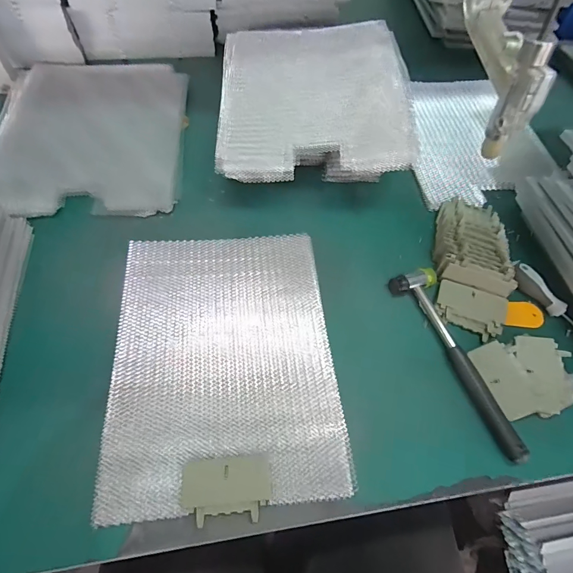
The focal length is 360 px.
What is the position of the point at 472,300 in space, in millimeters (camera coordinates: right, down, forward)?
(247, 18, 478)

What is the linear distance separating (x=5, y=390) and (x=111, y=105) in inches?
18.45

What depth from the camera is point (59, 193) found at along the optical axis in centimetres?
50.3

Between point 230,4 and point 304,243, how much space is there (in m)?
0.53

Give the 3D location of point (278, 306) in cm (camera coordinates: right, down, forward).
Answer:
(-1.0, 2.6, 46.4)

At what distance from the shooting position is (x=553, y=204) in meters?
0.48

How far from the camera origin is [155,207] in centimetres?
52.0

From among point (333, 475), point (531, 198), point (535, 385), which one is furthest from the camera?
point (531, 198)

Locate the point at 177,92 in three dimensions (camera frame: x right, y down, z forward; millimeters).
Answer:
(-197, -351, 648)

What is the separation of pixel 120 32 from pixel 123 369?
0.65 m

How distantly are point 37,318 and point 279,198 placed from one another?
1.217 feet

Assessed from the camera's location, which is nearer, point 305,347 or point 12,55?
point 305,347

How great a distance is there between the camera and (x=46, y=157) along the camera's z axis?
507 millimetres

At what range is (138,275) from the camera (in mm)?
464

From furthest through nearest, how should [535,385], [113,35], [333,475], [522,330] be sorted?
[113,35] > [522,330] > [535,385] > [333,475]

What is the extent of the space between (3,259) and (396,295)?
503 millimetres

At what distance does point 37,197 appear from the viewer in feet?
1.62

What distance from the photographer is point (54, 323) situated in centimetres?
43.9

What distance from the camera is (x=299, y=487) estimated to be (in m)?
0.36

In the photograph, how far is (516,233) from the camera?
556 millimetres

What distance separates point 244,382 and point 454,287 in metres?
0.31

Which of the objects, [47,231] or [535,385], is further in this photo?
[47,231]

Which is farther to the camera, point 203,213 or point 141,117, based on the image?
point 141,117
